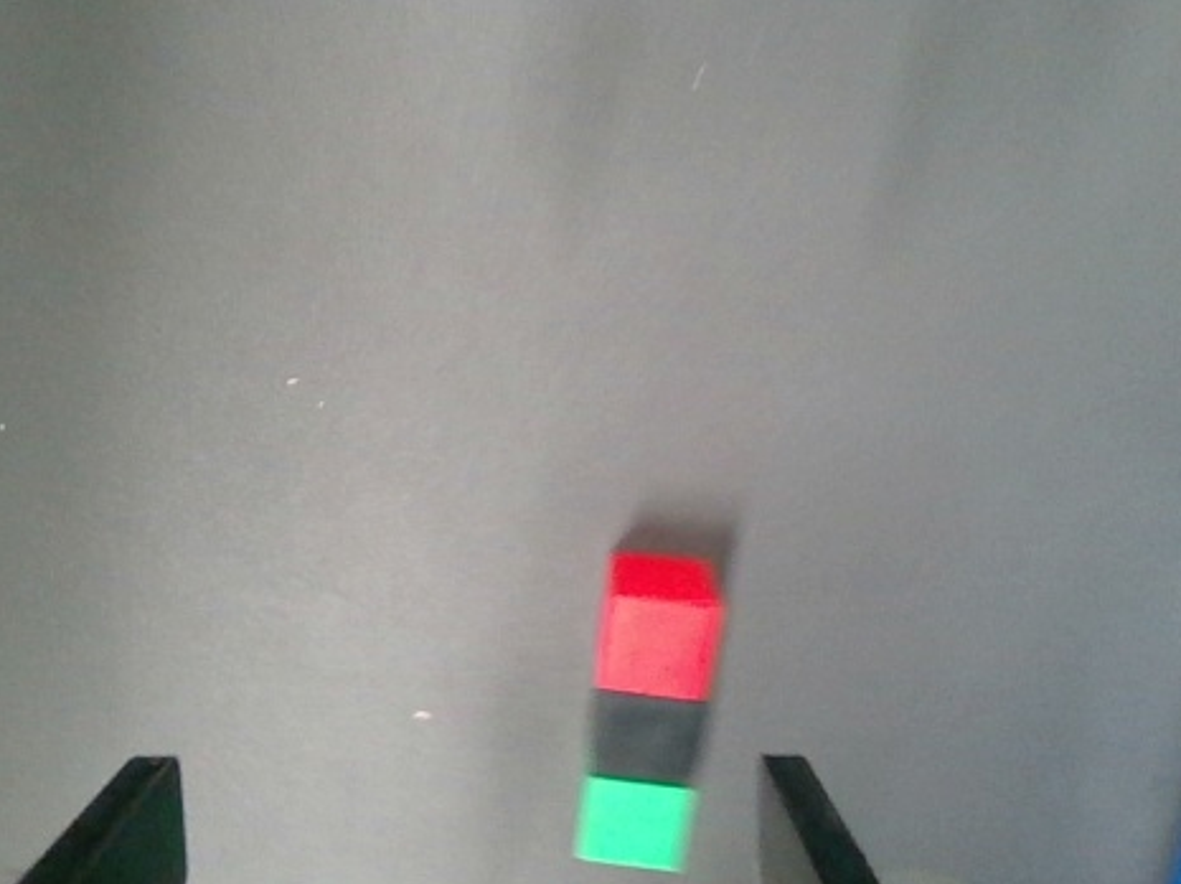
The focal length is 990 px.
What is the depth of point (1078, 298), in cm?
31.3
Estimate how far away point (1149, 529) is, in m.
0.334
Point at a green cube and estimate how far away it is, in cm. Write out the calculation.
Pixel: (636, 824)
Edges: (581, 817), (689, 830)
Size in the image = √((689 - 581)² + (830 - 817)²) = 109 px
Actual size ≈ 3.8 cm
Depth = focal length · actual size / size in the image = 990 · 3.8 / 109 = 34.5 cm
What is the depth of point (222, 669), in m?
0.368
